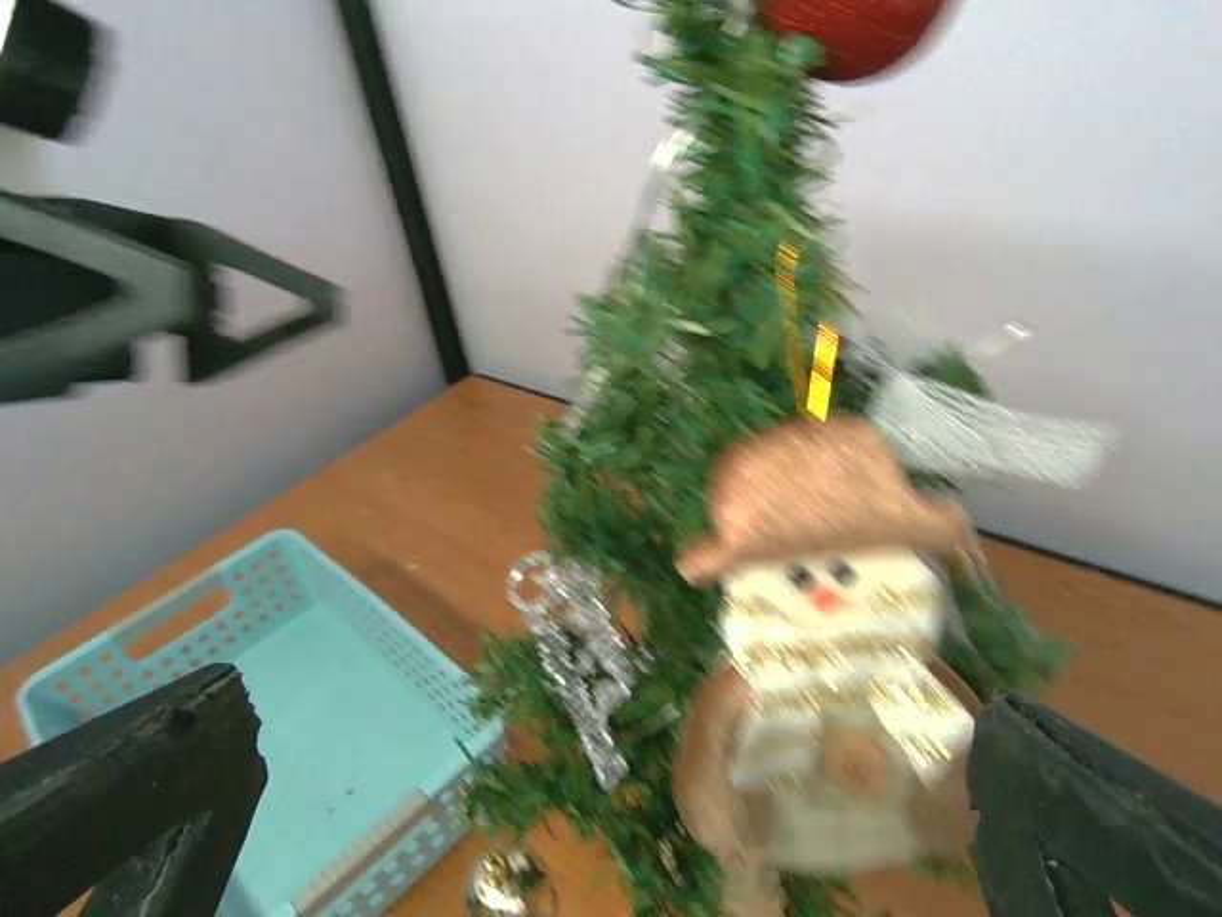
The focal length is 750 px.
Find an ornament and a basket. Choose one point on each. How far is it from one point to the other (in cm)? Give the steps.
Ornament: at (510, 883), depth ≈ 30.5 cm
Basket: at (371, 740), depth ≈ 53.5 cm
Offset in the image plane ≈ 13.4 cm
Depth offset = 53.5 − 30.5 = 23.0 cm
Distance = √(offset in the image plane² + depth offset²) = √(13.4² + 23.0²) = 26.6 cm
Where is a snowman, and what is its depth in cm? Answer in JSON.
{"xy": [821, 763], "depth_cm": 18.3}
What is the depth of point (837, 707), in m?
0.179
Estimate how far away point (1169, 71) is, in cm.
42.5
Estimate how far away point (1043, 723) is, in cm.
8.0
